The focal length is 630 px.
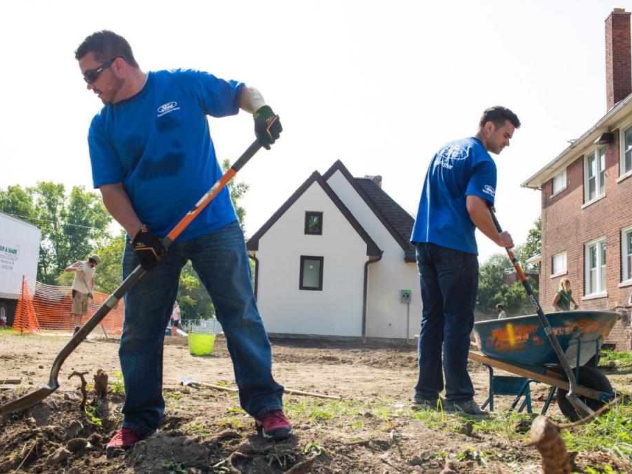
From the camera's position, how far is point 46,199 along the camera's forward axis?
7718 cm

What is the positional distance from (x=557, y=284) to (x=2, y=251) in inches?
760

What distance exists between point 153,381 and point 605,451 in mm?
2231

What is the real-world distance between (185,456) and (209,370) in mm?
5383

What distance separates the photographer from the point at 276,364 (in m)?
10.2

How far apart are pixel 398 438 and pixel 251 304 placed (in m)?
0.99

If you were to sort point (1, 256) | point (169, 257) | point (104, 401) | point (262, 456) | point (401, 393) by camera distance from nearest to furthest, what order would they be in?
1. point (262, 456)
2. point (169, 257)
3. point (104, 401)
4. point (401, 393)
5. point (1, 256)

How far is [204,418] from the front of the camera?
11.4 feet

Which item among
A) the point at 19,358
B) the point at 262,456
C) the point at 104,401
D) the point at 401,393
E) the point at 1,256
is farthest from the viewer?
the point at 1,256

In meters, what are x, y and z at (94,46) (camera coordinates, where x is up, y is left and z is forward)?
(0.96, 1.12, 3.16)

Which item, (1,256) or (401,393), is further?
(1,256)

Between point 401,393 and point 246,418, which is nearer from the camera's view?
point 246,418

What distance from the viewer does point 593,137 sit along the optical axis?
18.8 m

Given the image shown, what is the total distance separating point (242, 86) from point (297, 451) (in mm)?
1853

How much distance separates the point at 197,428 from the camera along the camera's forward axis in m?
3.24

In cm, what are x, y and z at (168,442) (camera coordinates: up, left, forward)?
(-96, 69, 292)

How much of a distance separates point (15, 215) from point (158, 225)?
7726 cm

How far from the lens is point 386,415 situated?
3.58 meters

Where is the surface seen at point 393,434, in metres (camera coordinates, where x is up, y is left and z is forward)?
(-0.98, -0.38, 3.11)

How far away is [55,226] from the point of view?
254 feet

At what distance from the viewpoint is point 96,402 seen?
12.9 feet

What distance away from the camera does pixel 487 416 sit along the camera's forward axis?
3942 mm
